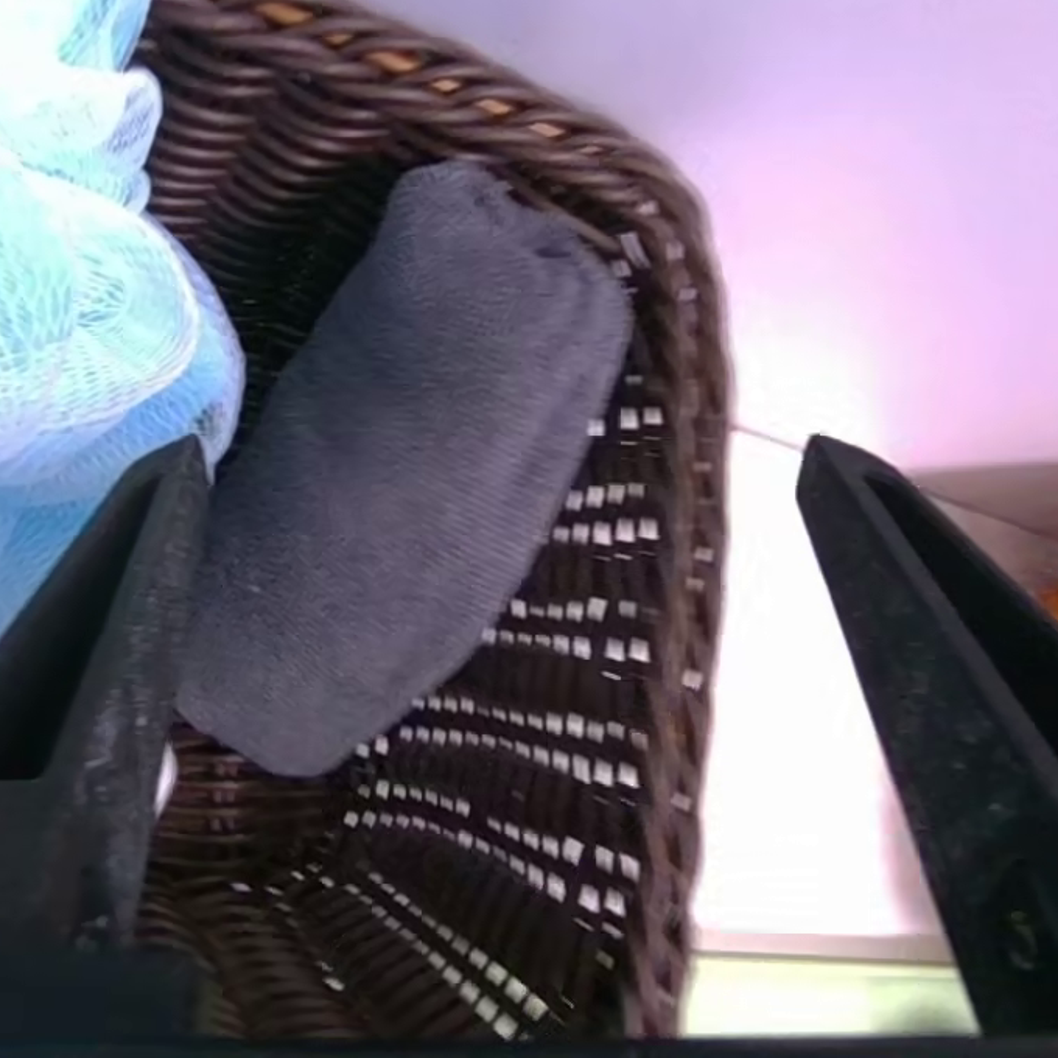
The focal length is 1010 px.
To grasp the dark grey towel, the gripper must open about 6 centimetres.
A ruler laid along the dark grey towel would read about 13 centimetres.
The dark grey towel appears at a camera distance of 20 centimetres.
